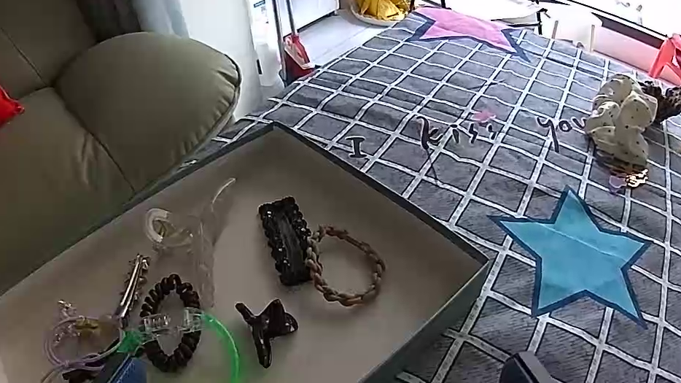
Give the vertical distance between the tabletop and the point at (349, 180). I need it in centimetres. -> around 2.5cm
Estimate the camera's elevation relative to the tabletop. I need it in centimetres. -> around 23.5cm
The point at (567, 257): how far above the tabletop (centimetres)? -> around 0.0cm
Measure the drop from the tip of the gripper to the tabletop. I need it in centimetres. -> around 11.5cm
